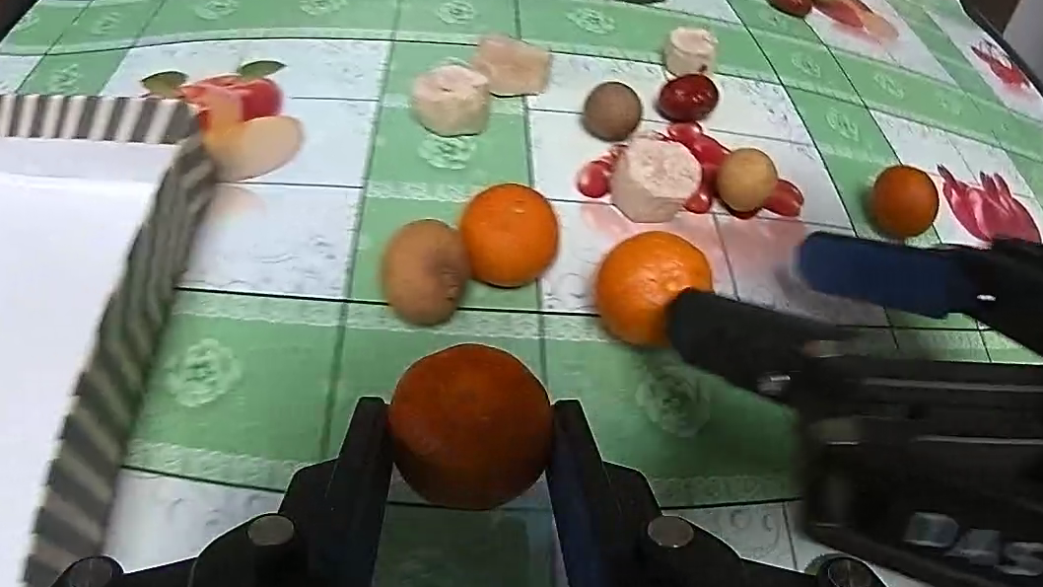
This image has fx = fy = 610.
What does the brown round fruit at (470, 415) measure across in centimetres? 3.0 centimetres
Tell me the distance between the camera and the brown round fruit at (470, 415). Use centimetres. 10.6 centimetres
